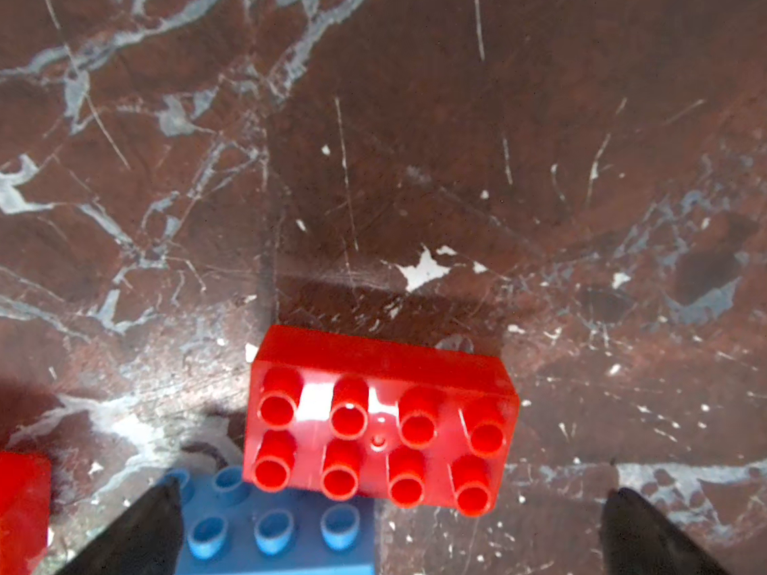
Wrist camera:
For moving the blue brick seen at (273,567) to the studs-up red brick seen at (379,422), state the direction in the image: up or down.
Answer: up
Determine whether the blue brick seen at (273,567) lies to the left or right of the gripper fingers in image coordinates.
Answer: left
